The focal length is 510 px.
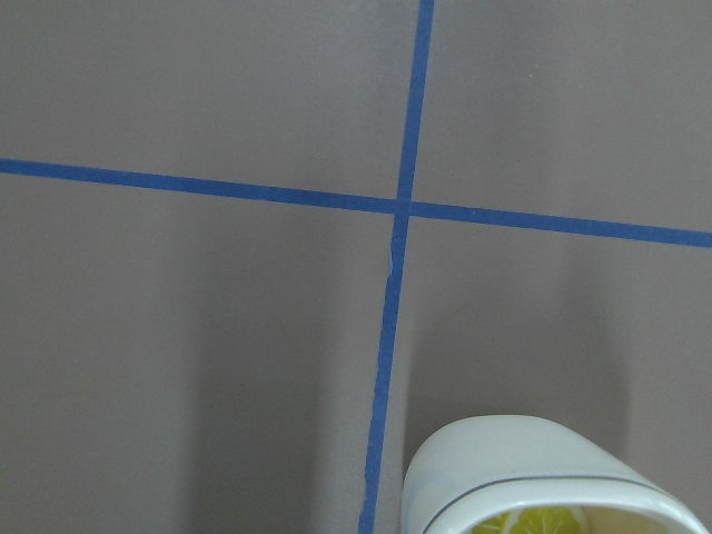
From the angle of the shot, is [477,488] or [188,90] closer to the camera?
[477,488]

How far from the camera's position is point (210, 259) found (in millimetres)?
353

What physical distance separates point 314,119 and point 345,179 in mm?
47

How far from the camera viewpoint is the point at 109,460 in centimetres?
35.4

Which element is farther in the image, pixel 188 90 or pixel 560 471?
pixel 188 90

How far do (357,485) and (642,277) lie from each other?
0.769ft

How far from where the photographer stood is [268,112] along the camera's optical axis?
0.353 metres

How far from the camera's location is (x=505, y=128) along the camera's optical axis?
345 millimetres

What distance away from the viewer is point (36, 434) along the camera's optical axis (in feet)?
1.171

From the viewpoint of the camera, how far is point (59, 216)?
0.359 meters

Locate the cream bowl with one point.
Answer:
(522,450)

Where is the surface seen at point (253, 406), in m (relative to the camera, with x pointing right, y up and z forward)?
(-0.071, -0.096, 0.350)

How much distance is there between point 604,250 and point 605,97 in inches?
4.03

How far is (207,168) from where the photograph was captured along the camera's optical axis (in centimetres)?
35.4

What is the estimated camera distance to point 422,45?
1.144 ft

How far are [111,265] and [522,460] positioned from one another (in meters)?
0.288

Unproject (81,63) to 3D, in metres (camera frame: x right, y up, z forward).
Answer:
(-0.194, 0.142, 0.360)
